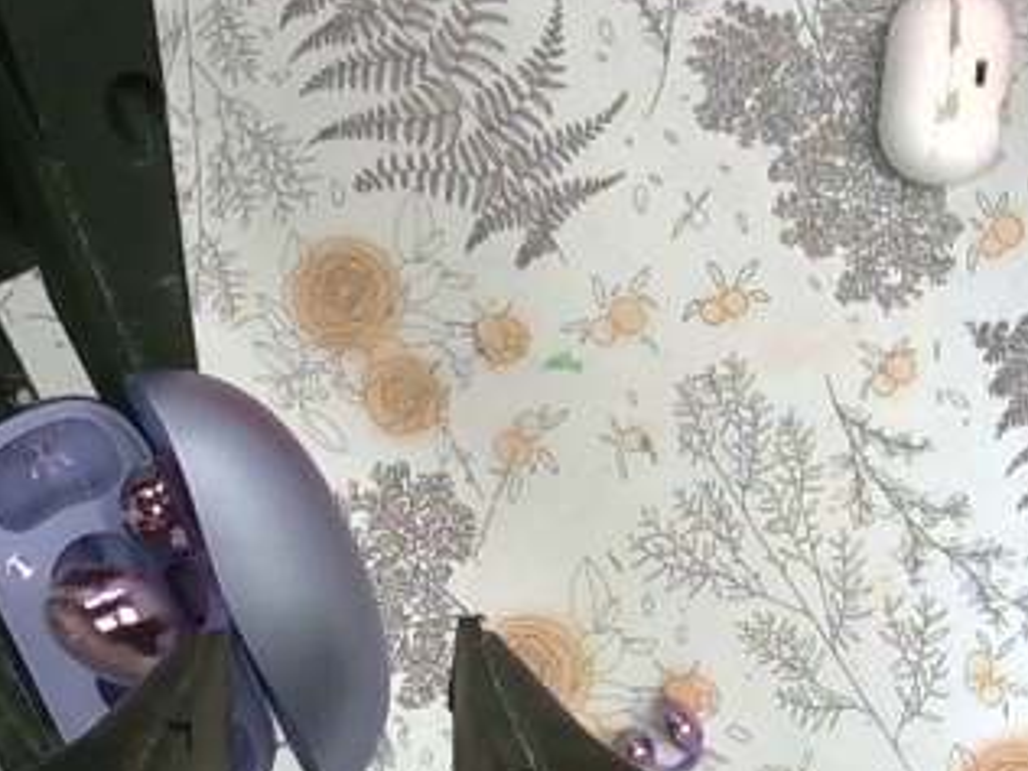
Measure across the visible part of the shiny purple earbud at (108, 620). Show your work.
True size ≈ 1.5 cm
Opposite edges: (74, 656), (154, 575)
Apparent size = √((154 - 74)² + (656 - 575)²) = 114 px
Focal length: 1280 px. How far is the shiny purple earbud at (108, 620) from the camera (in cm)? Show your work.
Depth = focal length × true size / apparent size = 1280 × 1.5 / 114 = 16.8 cm
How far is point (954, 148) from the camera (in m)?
0.416
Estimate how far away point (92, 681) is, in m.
0.175
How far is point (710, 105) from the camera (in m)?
0.443
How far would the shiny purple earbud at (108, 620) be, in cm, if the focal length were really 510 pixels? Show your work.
Depth = focal length × true size / apparent size = 510 × 1.5 / 114 = 6.7 cm
